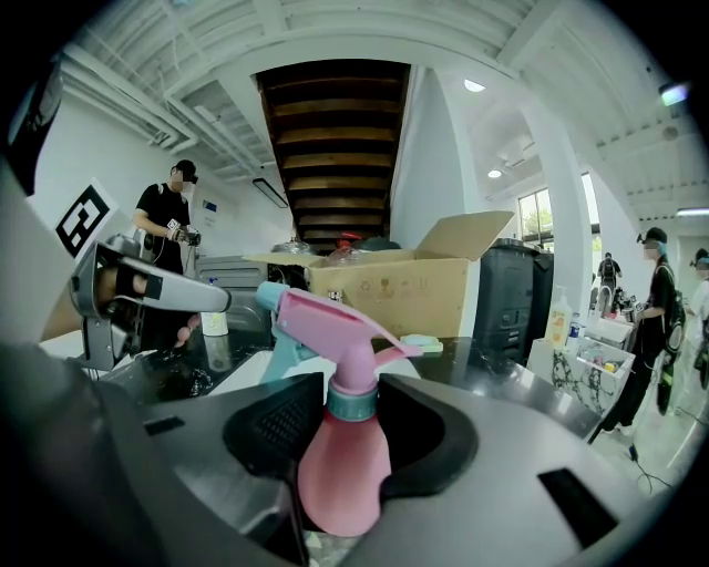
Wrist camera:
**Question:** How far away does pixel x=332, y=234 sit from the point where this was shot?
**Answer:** 238 cm.

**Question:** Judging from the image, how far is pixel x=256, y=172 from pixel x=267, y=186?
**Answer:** 28 cm.

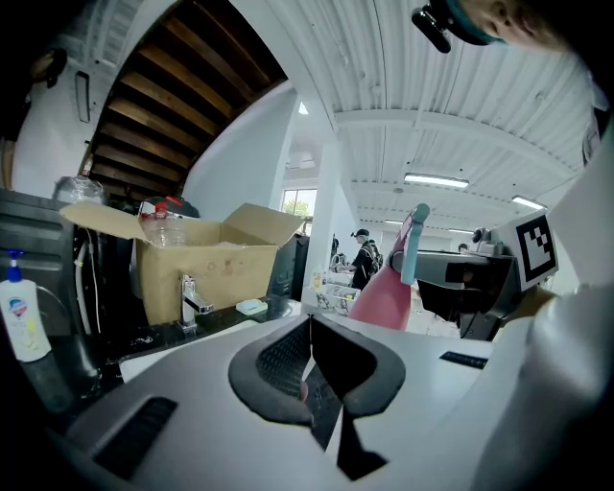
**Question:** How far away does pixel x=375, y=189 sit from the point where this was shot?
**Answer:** 303 cm.

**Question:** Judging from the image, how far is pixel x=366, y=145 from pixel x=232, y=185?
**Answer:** 206 cm.

